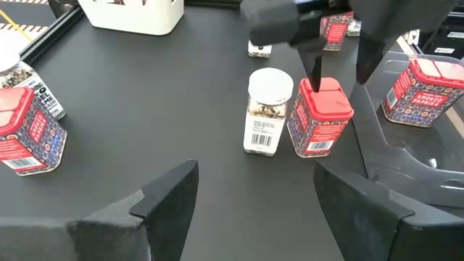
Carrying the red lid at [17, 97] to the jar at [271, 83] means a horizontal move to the right in the frame.
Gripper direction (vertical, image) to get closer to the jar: up.
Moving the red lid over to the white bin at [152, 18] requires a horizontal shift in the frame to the right.
